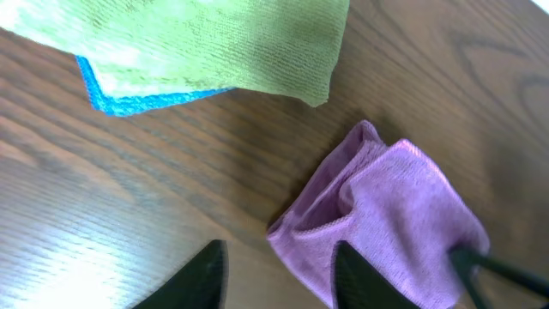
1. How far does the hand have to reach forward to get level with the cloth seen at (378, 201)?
9.0 centimetres
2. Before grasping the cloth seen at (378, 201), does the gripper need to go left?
no
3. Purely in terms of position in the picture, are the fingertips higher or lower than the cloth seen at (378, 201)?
lower
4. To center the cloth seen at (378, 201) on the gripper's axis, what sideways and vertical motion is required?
7.2 centimetres right, 4.2 centimetres down
